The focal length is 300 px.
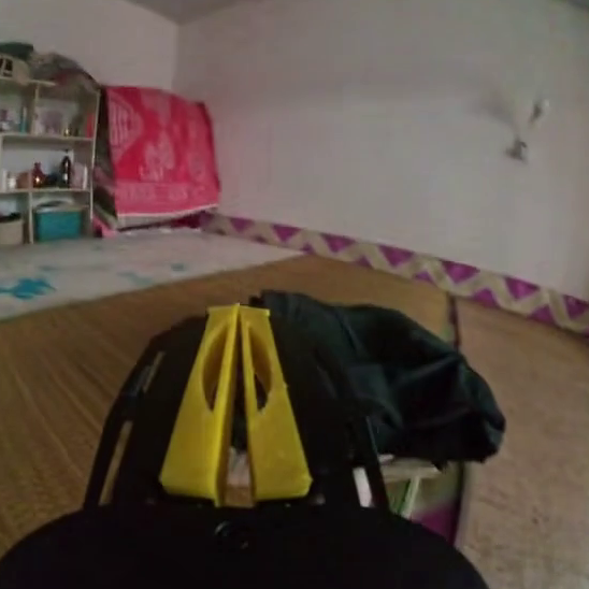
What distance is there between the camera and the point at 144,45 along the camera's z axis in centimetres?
224.3

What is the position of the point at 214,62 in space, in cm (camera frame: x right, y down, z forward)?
(-66.7, -219.7, 234.1)

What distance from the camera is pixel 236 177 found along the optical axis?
2511mm

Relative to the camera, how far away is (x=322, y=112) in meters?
2.056

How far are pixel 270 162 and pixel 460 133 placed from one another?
4.701ft

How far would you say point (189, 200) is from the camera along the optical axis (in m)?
2.526

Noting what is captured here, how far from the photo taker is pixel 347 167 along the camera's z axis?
2.091m

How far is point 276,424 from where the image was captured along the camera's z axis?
0.244 feet

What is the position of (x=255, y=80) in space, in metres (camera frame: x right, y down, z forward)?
(-0.269, -1.822, 2.224)

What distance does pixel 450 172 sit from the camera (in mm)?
1801

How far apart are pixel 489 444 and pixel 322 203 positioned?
6.566 ft

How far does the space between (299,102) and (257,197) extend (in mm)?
841

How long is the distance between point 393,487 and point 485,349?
956 millimetres

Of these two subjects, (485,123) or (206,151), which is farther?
(206,151)

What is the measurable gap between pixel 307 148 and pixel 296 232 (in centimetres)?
65.3

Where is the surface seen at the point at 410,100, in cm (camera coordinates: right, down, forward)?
(82.2, -129.5, 178.1)

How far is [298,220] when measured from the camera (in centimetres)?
235.0

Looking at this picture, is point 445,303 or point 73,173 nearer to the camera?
point 445,303

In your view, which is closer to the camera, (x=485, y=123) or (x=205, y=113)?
(x=485, y=123)

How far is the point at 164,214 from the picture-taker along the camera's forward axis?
242.0 centimetres

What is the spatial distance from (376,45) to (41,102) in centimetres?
289.9
